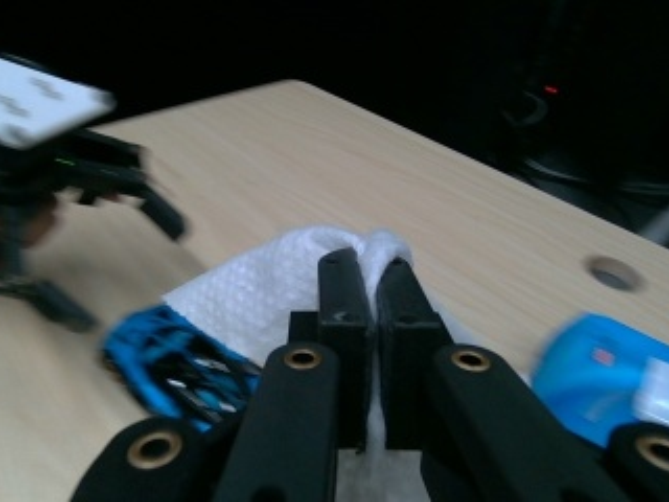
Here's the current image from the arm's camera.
depth reading for the surface at (x=105, y=283):
0.349 m
the surface at (x=396, y=329) depth value:
0.072 m
the surface at (x=348, y=180) camera range:
0.501 m
farther one between the surface at (x=609, y=231) and the surface at (x=358, y=260):
The surface at (x=609, y=231)
the surface at (x=270, y=111) vs the surface at (x=659, y=354) farther:
The surface at (x=270, y=111)
straight-line distance the surface at (x=396, y=329) to the surface at (x=270, y=111):
0.599 m
